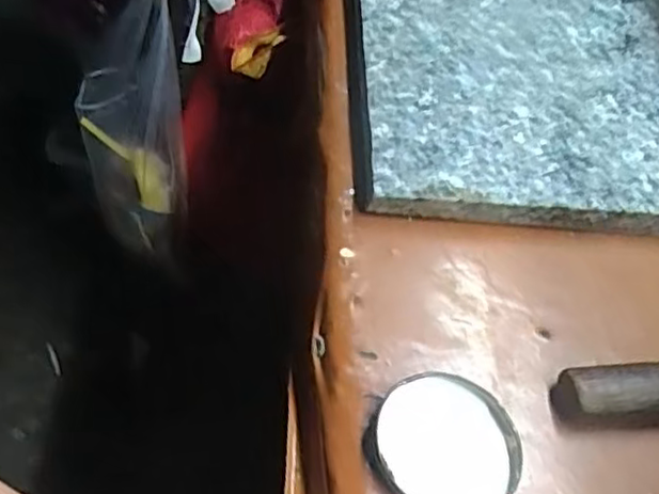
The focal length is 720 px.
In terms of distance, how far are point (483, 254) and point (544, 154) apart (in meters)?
0.081

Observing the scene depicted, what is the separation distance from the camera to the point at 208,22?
69.2 cm

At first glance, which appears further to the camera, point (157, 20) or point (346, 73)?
point (157, 20)

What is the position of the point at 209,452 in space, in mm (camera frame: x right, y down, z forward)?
(-179, 305, 1062)

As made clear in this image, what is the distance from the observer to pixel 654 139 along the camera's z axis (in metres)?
0.488

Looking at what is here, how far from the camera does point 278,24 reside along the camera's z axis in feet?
2.135

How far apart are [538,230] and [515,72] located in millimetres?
122

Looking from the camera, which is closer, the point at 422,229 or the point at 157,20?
the point at 422,229

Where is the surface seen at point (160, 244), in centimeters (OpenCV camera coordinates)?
(-23.2, -0.3, 96.1)

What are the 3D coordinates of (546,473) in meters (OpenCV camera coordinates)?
(0.106, 0.112, 0.374)

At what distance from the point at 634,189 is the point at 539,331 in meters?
0.116

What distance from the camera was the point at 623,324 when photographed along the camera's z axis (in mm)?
433

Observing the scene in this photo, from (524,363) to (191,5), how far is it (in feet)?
1.524

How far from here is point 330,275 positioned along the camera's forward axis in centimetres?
42.7

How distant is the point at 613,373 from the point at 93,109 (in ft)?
1.752

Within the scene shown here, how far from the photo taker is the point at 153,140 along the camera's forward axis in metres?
0.775

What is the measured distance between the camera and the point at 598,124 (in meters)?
0.490

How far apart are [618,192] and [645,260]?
0.045 meters

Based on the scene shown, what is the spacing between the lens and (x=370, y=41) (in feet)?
1.697

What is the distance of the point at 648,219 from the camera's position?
465 millimetres

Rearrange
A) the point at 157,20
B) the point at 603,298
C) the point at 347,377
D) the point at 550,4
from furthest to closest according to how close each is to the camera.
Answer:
1. the point at 157,20
2. the point at 550,4
3. the point at 603,298
4. the point at 347,377

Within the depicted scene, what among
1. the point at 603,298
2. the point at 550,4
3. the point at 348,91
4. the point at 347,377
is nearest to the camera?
the point at 347,377
